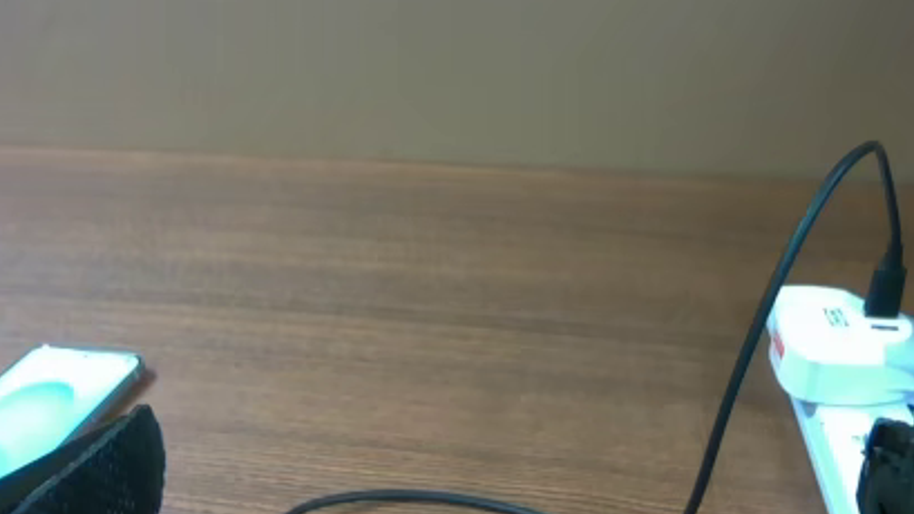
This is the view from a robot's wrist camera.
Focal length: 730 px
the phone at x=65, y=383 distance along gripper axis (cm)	22.0
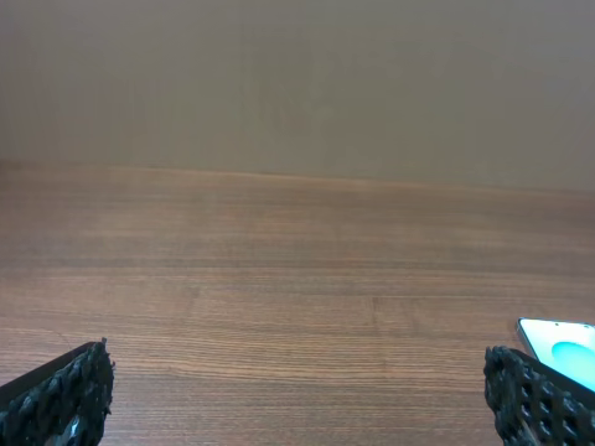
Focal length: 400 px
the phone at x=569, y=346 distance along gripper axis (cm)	18.7
